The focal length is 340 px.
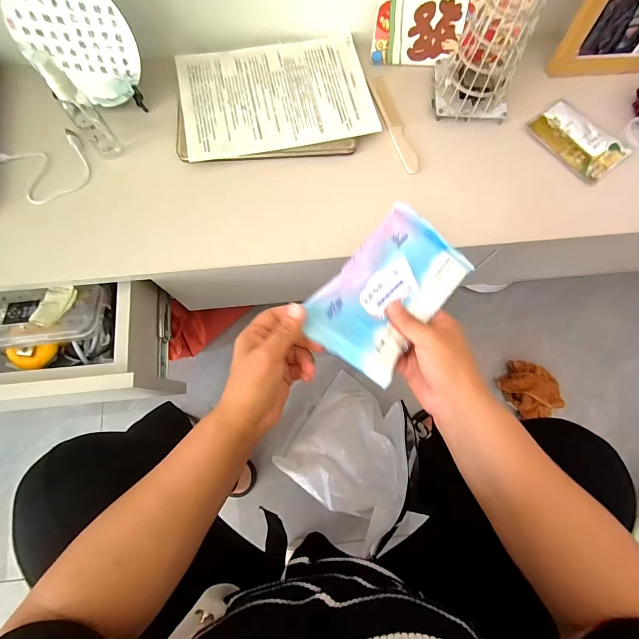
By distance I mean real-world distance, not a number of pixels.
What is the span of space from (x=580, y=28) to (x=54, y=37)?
0.688m

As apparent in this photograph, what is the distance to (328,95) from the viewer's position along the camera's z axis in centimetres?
48.3

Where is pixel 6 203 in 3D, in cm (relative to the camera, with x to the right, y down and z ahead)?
(-41.4, -15.3, 45.0)

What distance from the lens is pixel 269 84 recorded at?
48.7 cm

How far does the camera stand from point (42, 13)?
1.289 feet

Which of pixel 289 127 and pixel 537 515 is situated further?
pixel 289 127

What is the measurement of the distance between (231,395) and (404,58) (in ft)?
1.791

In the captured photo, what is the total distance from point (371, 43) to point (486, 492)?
0.606m

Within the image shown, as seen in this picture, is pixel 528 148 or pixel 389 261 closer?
pixel 389 261

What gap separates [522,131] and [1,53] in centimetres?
75.9

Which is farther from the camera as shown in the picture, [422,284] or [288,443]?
[288,443]

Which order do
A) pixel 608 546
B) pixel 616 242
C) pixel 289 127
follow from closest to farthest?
pixel 608 546
pixel 289 127
pixel 616 242

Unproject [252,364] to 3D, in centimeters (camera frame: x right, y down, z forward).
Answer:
(-6.0, 4.0, 30.4)

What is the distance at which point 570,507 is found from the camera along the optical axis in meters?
0.265

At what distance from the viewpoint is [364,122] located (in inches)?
18.49

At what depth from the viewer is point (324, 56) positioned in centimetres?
50.1

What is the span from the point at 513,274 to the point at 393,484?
59.2 cm

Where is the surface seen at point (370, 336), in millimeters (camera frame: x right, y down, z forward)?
(50, 16, 328)

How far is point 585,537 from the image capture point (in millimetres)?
257

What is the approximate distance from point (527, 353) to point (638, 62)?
576mm

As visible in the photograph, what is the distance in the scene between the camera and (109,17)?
0.399 metres

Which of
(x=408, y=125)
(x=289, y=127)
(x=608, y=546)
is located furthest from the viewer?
(x=408, y=125)

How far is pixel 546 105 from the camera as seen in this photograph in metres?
0.510
